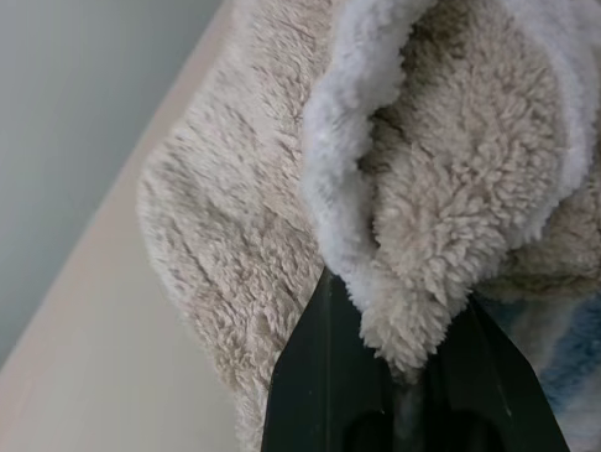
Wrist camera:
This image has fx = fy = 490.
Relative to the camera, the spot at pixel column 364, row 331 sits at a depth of 6.2 cm.
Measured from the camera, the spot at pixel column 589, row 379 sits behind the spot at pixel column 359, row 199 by 3.5 cm.
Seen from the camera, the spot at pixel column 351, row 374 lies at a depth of 6.0 cm.
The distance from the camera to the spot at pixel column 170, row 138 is 12.9 cm.
